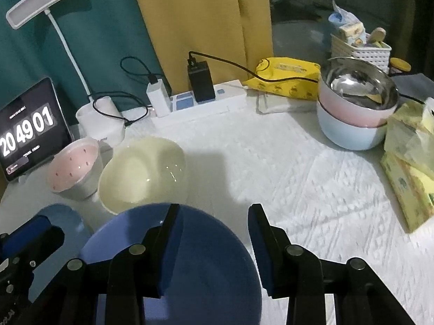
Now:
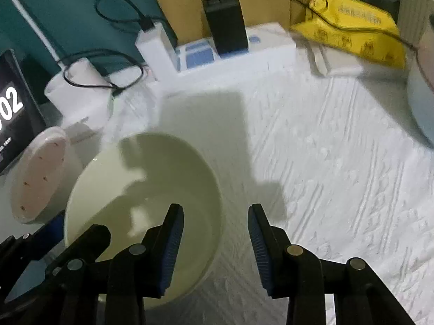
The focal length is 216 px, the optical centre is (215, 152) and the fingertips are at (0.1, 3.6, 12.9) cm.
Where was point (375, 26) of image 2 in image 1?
[299, 75]
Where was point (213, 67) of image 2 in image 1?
[192, 109]
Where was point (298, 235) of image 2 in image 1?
[235, 198]
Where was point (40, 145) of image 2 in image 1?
[73, 149]
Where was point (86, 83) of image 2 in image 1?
[108, 113]
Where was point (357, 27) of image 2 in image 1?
[285, 78]
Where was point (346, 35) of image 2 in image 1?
[278, 84]
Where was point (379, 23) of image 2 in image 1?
[304, 72]
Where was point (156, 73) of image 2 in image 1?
[157, 111]
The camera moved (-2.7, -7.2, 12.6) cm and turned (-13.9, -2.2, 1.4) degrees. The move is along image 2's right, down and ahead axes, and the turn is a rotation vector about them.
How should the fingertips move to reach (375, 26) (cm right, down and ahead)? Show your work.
Same point in image 1: (299, 75)
Lens distortion: too large to triangulate
Depth by eye: about 16.0 cm
Right of the camera: about 18.0 cm
Down from the camera: about -14.2 cm
Offset = (right, down, depth) - fingertips = (18.0, -14.2, 16.0) - (0.1, 3.6, 12.9) = (17.9, -17.8, 3.1) cm
Between the fingers? no
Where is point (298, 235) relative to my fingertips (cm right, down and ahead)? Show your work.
Same point in image 1: (235, 198)
Lens distortion: too large to triangulate
Depth by eye: about 14.8 cm
Right of the camera: about 6.4 cm
Down from the camera: about 6.3 cm
Offset = (right, down, depth) - fingertips = (6.4, 6.3, 14.8) - (0.1, 3.6, 12.9) = (6.3, 2.7, 1.9) cm
Between the fingers? no
